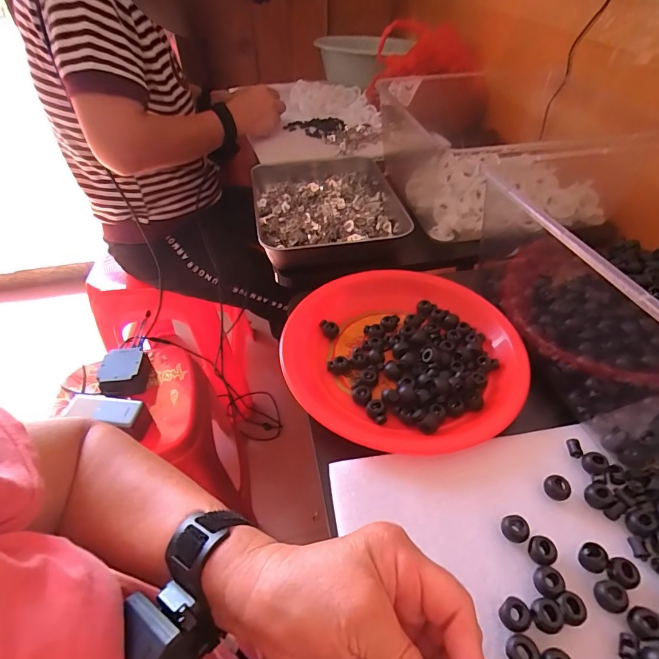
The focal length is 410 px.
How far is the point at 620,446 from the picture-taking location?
317mm

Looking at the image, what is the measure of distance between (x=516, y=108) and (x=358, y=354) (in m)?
0.69

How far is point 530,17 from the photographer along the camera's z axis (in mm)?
626

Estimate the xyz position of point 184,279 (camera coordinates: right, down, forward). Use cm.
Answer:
(-31.5, -10.9, 87.9)

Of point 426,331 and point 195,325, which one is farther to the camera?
point 195,325

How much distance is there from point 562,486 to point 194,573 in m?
0.26

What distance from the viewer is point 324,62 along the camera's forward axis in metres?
1.04

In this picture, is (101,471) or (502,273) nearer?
(101,471)

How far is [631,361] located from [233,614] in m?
0.36

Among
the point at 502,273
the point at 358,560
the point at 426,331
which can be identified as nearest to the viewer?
the point at 358,560

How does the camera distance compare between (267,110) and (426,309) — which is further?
(267,110)

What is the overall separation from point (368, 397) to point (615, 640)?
22.1cm

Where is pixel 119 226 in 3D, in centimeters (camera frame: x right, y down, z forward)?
(-41.7, -20.4, 80.2)

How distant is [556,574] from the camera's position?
25.6 cm

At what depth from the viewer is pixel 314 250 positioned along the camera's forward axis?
49.4cm

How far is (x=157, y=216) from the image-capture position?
2.667 ft

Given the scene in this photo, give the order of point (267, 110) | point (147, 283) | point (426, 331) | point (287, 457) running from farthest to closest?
point (287, 457) > point (147, 283) > point (267, 110) > point (426, 331)

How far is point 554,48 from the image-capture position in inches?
25.43

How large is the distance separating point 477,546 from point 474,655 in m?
0.09

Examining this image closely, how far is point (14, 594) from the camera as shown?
0.19m

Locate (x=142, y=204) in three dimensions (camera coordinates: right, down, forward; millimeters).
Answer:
(-361, -241, 784)

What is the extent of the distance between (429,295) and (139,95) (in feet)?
1.82

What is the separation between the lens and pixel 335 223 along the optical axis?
1.763 feet
